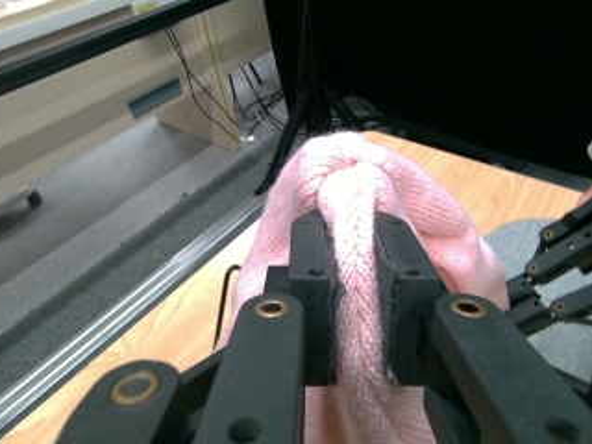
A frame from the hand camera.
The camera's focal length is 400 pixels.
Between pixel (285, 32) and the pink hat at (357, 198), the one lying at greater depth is pixel (285, 32).
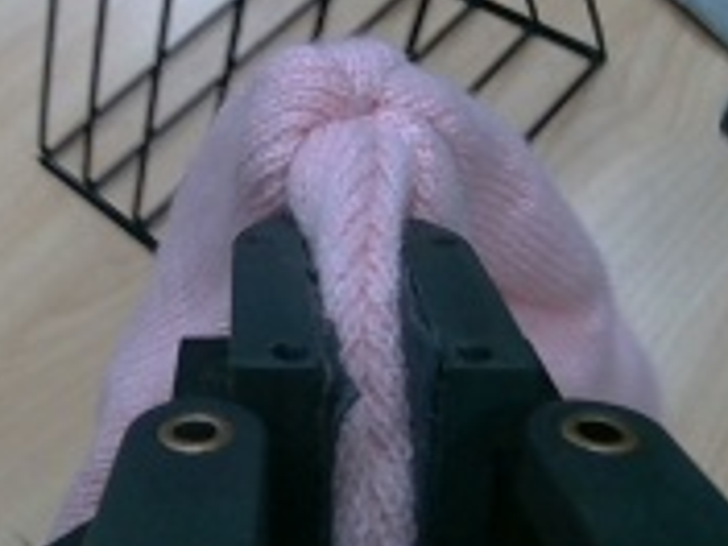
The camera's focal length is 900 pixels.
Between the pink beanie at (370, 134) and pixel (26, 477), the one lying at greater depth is pixel (26, 477).
